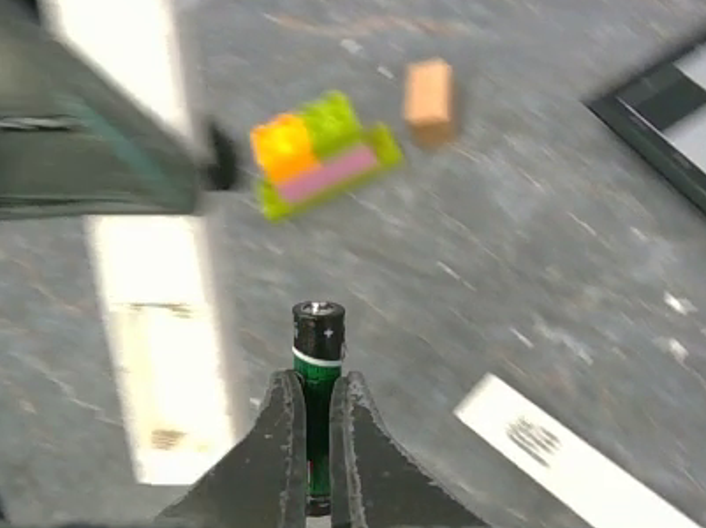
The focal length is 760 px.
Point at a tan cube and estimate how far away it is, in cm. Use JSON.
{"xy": [430, 76], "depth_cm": 48.3}
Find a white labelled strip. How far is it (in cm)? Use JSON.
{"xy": [569, 469], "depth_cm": 34.9}
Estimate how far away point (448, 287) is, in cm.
42.6
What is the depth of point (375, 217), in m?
0.47
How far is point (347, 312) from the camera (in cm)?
44.2
